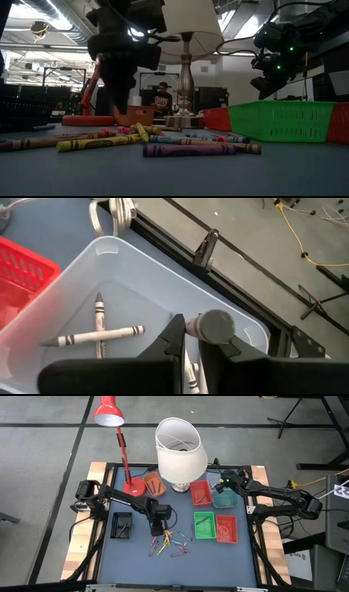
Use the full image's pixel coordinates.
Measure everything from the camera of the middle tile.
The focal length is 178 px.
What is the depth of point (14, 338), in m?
0.113
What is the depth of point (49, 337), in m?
0.157
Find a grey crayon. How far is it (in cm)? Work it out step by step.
Position in the image: (210, 325)
Edge pixels: (210, 309), (210, 343)
Apparent size = 343 - 309 = 34 px
True size ~ 1.2 cm
Depth = focal length * true size / apparent size = 178 * 1.2 / 34 = 6.3 cm
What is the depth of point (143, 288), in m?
0.199
